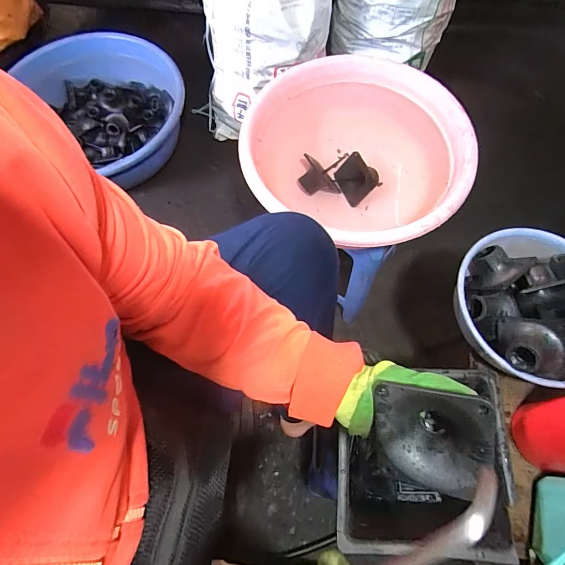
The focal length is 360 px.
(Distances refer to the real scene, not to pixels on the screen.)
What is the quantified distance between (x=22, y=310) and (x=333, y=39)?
152.8cm

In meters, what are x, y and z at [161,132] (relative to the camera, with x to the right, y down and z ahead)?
(-0.397, -0.495, 1.186)

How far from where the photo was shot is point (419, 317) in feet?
3.960

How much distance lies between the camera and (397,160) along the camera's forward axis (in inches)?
29.05

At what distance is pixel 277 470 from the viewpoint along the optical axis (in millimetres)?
975

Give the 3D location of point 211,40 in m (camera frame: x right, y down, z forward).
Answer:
(-0.229, -0.788, 1.160)

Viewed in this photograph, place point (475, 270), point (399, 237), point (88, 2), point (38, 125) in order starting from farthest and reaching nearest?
point (88, 2), point (475, 270), point (399, 237), point (38, 125)

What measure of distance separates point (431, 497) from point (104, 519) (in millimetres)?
645

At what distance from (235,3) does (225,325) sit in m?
1.047

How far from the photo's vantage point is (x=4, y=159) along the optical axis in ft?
0.500

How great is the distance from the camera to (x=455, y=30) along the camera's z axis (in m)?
1.610

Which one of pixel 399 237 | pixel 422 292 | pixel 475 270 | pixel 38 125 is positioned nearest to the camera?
pixel 38 125

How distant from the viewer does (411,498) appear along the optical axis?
0.668 metres

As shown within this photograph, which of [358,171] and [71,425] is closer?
[71,425]

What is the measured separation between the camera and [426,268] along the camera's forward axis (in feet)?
4.020

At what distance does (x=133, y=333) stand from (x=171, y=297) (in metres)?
0.057

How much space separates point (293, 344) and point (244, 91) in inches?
43.49

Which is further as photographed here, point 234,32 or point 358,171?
point 234,32

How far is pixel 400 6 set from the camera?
1.075 m

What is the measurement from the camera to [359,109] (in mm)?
750

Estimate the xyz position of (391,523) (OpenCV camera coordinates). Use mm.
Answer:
(188, 414, 631)

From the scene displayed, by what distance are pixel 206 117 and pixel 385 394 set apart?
1.370 m

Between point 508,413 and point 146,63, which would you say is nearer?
point 508,413
